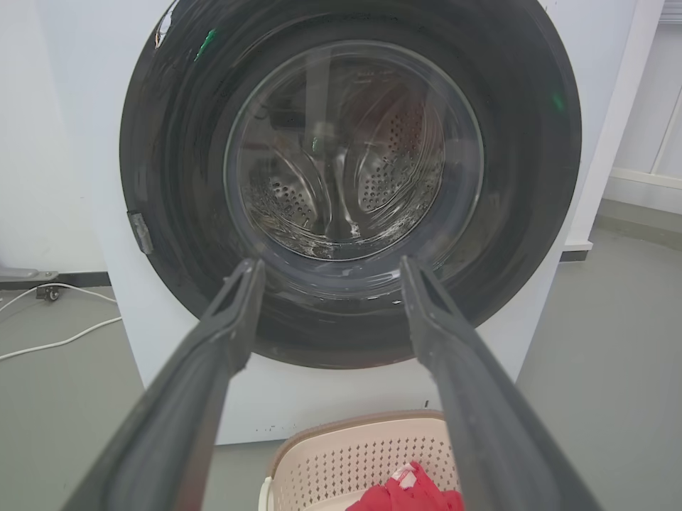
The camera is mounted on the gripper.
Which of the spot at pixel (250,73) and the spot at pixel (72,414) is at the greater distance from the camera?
the spot at pixel (72,414)

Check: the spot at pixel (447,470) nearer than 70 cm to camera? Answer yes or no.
yes

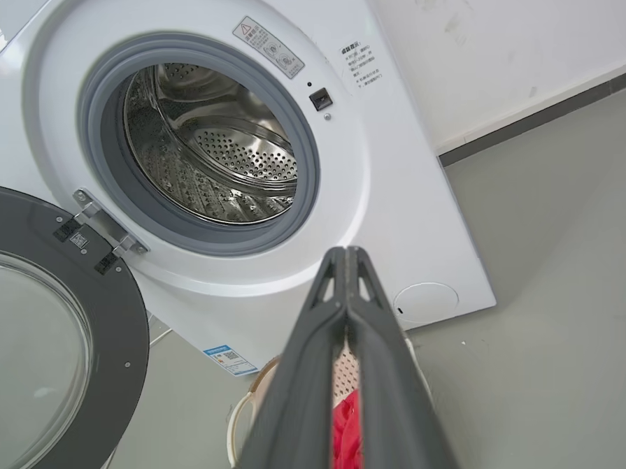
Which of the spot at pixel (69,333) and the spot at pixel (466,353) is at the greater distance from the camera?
the spot at pixel (466,353)

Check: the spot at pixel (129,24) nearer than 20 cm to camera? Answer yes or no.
no

